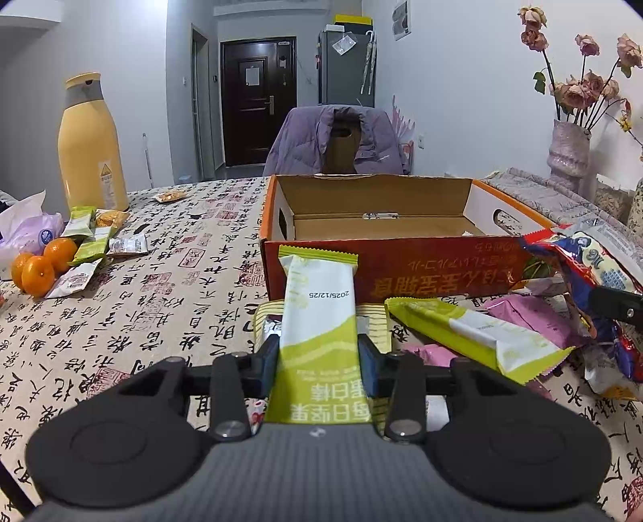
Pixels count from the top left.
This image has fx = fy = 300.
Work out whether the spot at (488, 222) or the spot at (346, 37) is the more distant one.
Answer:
The spot at (346, 37).
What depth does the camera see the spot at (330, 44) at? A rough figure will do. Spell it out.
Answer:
Two hundred forty-two centimetres.
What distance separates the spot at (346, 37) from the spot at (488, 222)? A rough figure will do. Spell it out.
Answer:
Three hundred centimetres.
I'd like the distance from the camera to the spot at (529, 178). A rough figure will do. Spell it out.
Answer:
Seventy-four centimetres.
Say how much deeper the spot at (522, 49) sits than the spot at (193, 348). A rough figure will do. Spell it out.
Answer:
Fifty-two centimetres.
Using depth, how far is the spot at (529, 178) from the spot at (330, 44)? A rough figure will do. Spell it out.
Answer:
Two hundred sixty-five centimetres.
